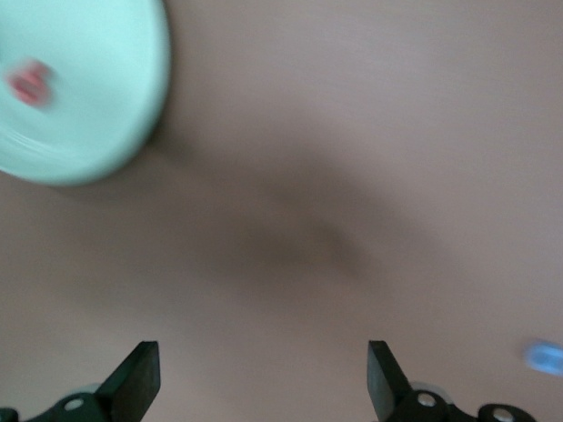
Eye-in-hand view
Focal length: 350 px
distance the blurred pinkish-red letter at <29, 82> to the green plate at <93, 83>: 50 mm.
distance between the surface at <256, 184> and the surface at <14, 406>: 363 mm.
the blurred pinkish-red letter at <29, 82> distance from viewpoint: 267 mm.
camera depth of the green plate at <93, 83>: 263 mm.
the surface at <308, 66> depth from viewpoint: 246 mm.
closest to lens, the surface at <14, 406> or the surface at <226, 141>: The surface at <226, 141>.
